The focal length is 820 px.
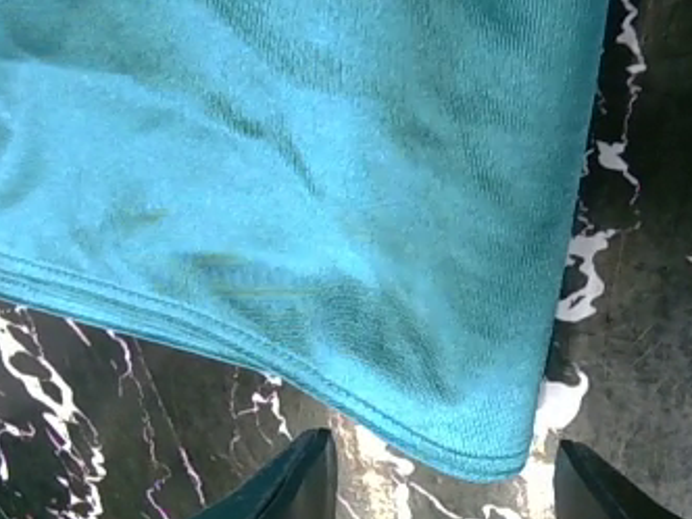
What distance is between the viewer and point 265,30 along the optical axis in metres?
0.160

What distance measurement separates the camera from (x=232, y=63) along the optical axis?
0.550 feet

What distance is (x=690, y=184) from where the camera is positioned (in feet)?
0.446

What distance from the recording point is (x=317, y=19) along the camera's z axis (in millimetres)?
154

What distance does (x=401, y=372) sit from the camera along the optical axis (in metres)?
0.174

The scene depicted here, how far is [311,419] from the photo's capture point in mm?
218

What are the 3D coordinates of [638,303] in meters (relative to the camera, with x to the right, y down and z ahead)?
(0.056, 0.008, 0.152)

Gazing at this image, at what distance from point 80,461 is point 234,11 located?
0.613 ft

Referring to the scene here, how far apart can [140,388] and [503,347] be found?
0.129m

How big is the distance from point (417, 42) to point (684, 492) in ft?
0.364

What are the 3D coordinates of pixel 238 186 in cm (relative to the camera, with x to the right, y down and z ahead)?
(-2.3, -1.5, 18.3)

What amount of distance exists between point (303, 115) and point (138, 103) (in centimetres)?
4.1

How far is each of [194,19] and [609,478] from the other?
0.115 meters

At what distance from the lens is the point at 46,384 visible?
0.271m

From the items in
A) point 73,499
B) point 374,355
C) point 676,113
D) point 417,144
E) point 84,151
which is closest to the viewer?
point 676,113

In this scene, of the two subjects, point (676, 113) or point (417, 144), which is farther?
point (417, 144)

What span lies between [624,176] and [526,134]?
0.062 ft

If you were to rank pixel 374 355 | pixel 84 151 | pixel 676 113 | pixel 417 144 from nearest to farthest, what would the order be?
pixel 676 113, pixel 417 144, pixel 374 355, pixel 84 151

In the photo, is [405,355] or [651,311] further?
[405,355]

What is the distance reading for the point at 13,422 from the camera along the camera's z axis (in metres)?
0.296

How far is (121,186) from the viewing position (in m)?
0.200

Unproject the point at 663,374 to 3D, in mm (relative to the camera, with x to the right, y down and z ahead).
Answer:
(64, 23, 157)

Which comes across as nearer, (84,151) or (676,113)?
(676,113)
